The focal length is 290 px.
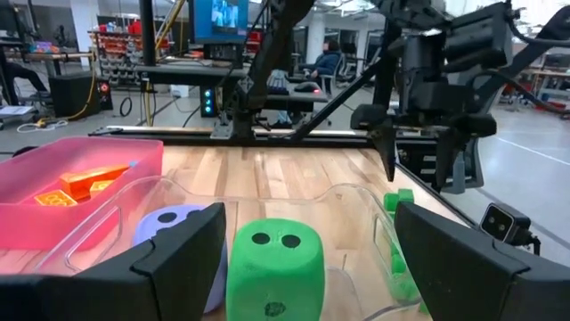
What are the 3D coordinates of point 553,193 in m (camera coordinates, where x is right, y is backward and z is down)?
(2.461, -2.645, 0.270)

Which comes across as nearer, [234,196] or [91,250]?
[91,250]

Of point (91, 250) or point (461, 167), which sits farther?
point (461, 167)

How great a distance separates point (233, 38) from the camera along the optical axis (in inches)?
47.70

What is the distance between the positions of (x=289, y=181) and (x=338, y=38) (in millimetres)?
4132

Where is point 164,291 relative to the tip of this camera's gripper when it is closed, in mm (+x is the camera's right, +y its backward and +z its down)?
(-37, 46, 9)

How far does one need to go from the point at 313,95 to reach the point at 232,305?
1.11 meters

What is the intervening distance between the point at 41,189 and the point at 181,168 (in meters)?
0.23

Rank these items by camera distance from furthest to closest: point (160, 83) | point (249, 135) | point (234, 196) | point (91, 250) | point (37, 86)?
point (37, 86) > point (160, 83) > point (249, 135) > point (234, 196) > point (91, 250)

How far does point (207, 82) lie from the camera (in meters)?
1.22

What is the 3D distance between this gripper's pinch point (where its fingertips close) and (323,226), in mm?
338

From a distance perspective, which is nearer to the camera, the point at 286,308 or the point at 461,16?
the point at 286,308

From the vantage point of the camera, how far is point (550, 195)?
258.6 cm

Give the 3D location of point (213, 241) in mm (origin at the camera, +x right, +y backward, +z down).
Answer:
(-24, -91, 24)

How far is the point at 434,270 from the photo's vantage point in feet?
0.27

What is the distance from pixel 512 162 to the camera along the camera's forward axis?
331.1 cm

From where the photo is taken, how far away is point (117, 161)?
564 millimetres

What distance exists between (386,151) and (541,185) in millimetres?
3331

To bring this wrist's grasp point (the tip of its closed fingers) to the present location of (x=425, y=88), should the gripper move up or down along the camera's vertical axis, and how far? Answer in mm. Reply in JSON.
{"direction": "up", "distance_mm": 113}

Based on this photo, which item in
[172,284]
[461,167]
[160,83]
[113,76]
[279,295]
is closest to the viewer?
[172,284]

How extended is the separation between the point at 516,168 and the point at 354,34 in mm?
2676

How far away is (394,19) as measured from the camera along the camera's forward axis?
41.4 cm

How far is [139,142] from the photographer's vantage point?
55.8 cm

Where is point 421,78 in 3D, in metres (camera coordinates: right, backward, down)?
(0.177, -0.380, -0.113)

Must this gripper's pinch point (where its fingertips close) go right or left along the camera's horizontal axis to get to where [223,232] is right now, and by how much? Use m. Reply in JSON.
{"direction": "left", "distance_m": 0.033}

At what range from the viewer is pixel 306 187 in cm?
56.6

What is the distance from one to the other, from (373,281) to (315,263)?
136 mm
